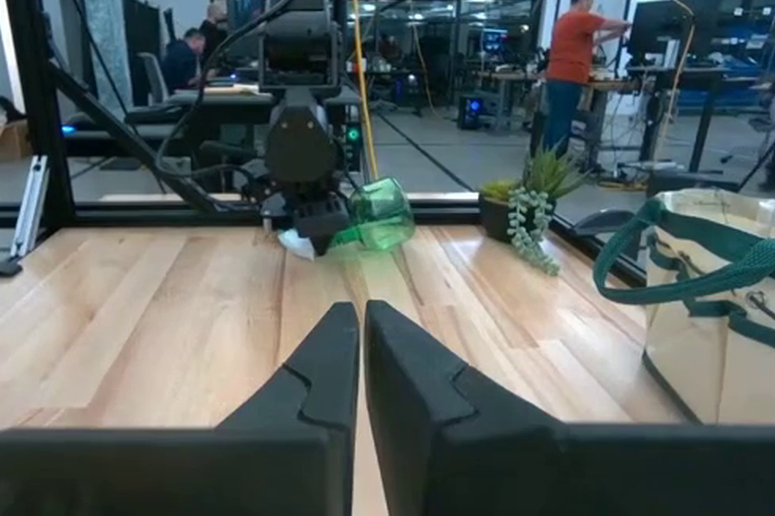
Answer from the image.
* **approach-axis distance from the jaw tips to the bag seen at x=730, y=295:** 0.168 meters
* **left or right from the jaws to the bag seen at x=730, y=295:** right
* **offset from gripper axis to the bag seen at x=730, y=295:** 0.232 meters right and 0.080 meters down
